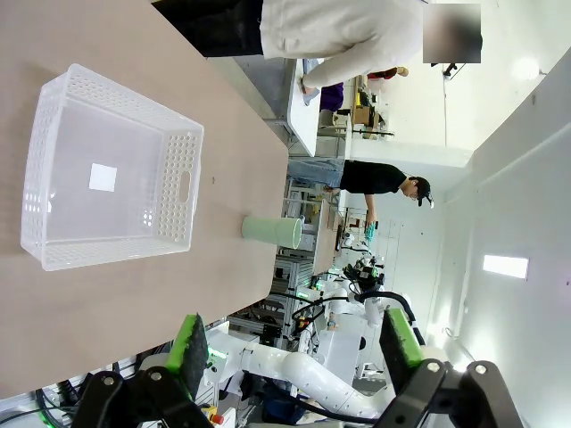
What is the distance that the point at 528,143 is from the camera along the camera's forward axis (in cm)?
285.6

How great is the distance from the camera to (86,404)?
0.08m

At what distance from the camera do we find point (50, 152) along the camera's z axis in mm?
262

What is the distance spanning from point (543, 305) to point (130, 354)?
324.8 centimetres

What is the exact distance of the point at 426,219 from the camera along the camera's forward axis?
5.41 meters

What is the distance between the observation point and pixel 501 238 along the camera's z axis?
333.1 centimetres

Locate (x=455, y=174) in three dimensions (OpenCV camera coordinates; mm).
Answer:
(2998, -792, 4894)

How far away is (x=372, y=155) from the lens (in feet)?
16.31

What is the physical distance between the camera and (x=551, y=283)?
215.0cm

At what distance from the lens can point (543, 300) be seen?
7.298ft

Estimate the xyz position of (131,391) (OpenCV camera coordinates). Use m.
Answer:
(-0.050, 0.058, 0.092)

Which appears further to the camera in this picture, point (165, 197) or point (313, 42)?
point (313, 42)

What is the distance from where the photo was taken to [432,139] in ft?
15.30

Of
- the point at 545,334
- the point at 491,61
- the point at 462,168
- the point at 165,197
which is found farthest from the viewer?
the point at 462,168

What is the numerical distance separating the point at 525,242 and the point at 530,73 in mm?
2121

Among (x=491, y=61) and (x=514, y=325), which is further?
(x=491, y=61)

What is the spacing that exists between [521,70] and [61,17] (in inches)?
183.15

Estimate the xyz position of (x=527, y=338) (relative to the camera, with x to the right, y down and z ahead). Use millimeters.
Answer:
(2421, 1140, 2331)

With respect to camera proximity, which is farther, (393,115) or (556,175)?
(393,115)

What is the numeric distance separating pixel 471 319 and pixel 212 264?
13.537 ft

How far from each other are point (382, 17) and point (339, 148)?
3934mm

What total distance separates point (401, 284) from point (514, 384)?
3212 millimetres

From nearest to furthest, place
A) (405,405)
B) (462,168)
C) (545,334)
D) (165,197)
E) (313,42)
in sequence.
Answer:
1. (405,405)
2. (165,197)
3. (313,42)
4. (545,334)
5. (462,168)
